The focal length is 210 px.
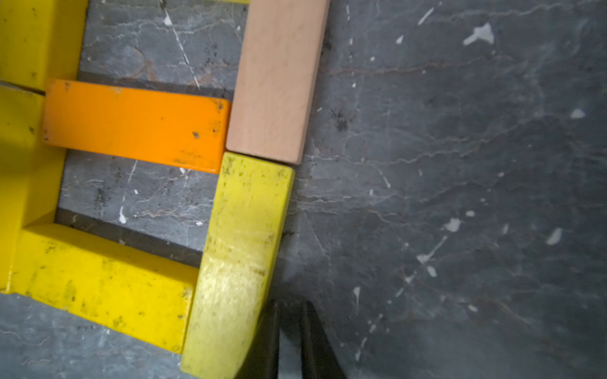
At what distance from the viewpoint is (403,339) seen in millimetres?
92

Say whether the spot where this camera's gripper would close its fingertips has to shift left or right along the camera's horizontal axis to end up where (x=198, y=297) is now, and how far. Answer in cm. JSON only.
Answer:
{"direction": "left", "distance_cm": 3.8}

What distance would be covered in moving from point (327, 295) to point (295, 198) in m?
0.043

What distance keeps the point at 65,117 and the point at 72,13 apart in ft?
0.163

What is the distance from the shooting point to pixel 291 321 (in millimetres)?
98

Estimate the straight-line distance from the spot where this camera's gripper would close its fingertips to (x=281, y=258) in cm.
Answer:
2.2

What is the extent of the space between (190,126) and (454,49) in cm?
11.3

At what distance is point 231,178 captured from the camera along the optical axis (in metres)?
0.085

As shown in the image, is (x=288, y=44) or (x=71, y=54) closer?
(x=288, y=44)

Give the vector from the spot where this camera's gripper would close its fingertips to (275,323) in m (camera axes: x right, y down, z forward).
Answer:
(-0.007, -0.004, -0.016)

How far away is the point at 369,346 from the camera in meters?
0.094

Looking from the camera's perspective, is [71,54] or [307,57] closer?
[307,57]

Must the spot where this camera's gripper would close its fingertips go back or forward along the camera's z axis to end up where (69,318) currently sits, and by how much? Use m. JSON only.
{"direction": "forward", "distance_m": 0.017}

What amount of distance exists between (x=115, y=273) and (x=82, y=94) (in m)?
0.075

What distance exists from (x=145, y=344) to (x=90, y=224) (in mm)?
64

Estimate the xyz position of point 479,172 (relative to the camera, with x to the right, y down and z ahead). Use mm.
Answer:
(77, -7, 87)

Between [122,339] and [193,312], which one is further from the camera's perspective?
[122,339]

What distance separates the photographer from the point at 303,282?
97 mm

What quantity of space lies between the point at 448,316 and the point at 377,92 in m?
0.094

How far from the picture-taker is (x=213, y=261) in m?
0.085

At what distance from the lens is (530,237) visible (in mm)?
85

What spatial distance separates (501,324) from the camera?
0.087 metres

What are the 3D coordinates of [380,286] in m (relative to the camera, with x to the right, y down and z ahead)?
(0.039, 0.039, 0.093)

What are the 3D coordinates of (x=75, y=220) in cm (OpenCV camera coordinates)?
(-11.3, 1.5, 11.1)

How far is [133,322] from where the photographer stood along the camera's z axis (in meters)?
0.093
